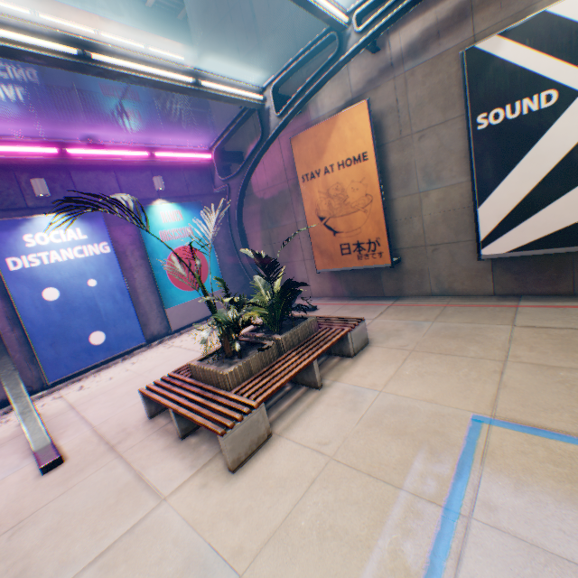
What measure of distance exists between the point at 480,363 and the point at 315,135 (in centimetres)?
726

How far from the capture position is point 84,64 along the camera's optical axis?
5082 millimetres

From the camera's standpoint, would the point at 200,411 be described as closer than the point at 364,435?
No

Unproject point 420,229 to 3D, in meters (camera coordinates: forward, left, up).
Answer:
(8.25, -3.75, 1.69)

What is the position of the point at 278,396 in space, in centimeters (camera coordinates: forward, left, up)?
(518, 19, -194)

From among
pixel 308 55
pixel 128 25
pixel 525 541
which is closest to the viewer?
pixel 525 541

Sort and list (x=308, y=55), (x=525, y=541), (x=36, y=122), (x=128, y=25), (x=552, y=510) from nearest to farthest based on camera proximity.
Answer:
(x=525, y=541), (x=552, y=510), (x=308, y=55), (x=36, y=122), (x=128, y=25)

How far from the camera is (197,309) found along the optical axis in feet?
36.0

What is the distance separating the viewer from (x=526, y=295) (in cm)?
709

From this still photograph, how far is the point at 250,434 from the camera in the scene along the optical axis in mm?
3916

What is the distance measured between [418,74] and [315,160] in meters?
3.22

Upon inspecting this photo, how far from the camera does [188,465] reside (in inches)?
158

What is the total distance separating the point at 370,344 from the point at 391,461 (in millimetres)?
3194

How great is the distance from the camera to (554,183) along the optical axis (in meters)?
5.63

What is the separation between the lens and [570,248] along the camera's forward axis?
576cm

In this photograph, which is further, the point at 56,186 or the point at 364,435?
the point at 56,186

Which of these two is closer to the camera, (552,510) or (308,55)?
(552,510)

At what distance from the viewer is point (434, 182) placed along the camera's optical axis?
25.2 ft

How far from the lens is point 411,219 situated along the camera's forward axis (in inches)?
328

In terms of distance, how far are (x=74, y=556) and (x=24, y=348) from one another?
6.46m

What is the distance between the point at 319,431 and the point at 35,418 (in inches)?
214

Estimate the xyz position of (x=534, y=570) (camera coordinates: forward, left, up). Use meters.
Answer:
(2.17, -1.84, -2.11)

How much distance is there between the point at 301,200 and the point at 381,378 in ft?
24.3
